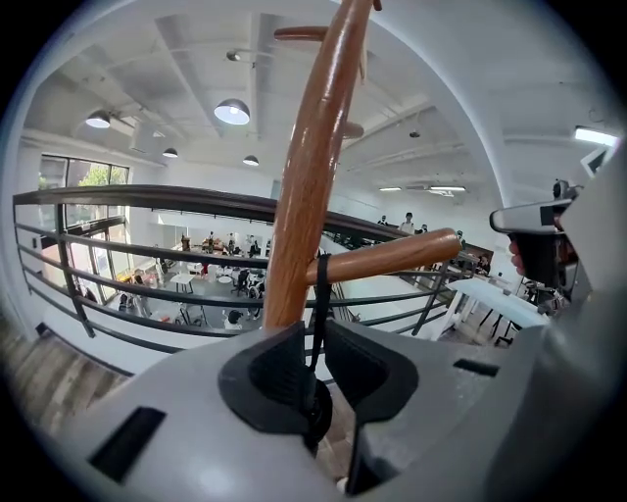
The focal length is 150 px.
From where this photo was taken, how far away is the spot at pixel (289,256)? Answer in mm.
98
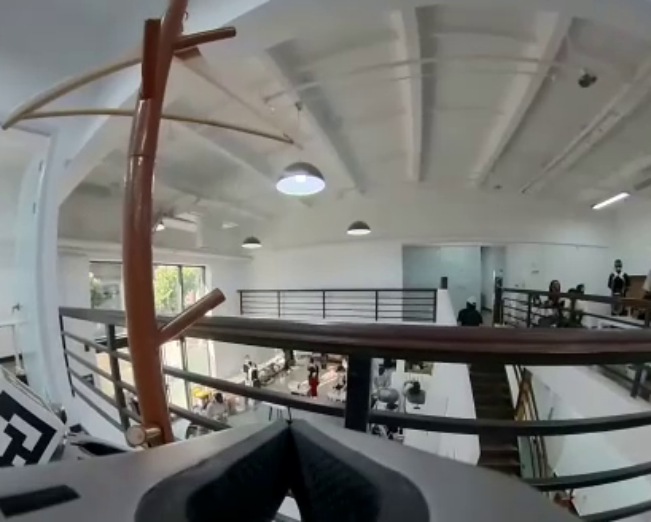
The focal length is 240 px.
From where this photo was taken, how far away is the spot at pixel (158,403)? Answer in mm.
193
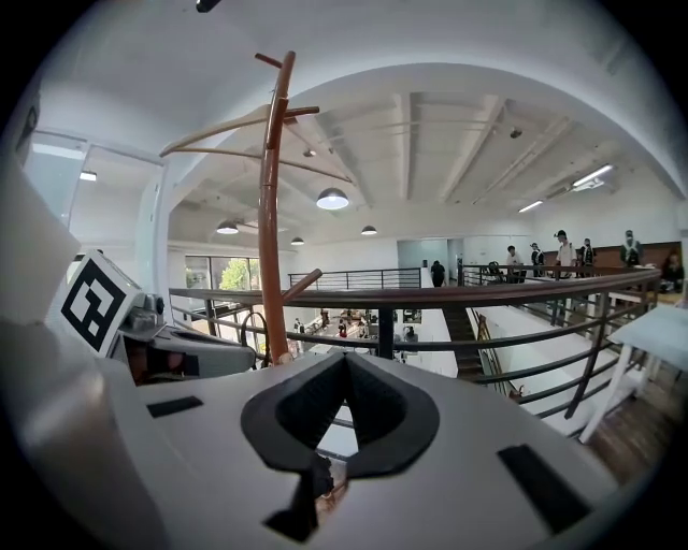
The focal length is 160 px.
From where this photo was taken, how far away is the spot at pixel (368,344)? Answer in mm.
695
